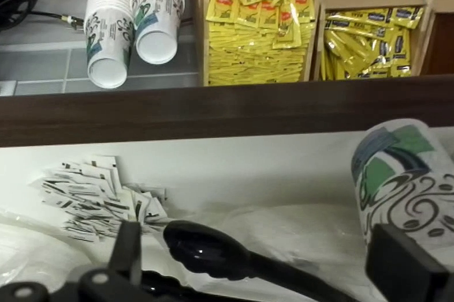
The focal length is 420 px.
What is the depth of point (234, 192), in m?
0.367
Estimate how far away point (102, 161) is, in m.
0.325
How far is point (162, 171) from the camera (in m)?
0.345
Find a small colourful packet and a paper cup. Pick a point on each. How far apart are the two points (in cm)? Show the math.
Small colourful packet: at (408, 14), depth ≈ 62.5 cm
Paper cup: at (161, 30), depth ≈ 59.5 cm
Gap in the image plane ≈ 36.4 cm
Depth gap = 62.5 - 59.5 = 3.0 cm
Straight-line distance = sqrt(gap in the image plane^2 + depth gap^2) = sqrt(36.4^2 + 3.0^2) = 36.5 cm
